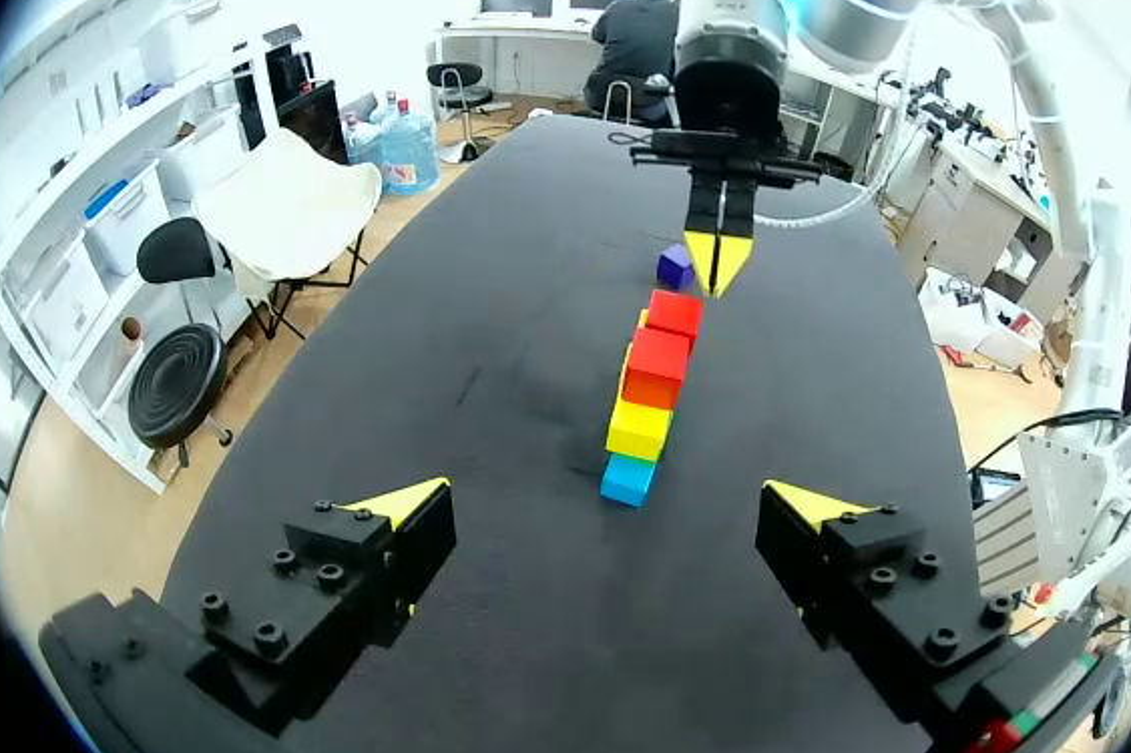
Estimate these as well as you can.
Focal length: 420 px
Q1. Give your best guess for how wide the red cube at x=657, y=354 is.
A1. 1.2 inches

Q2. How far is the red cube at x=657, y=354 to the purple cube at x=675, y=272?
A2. 8.7 inches

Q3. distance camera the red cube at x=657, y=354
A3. 8.8 inches

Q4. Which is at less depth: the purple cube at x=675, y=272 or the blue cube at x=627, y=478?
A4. the blue cube

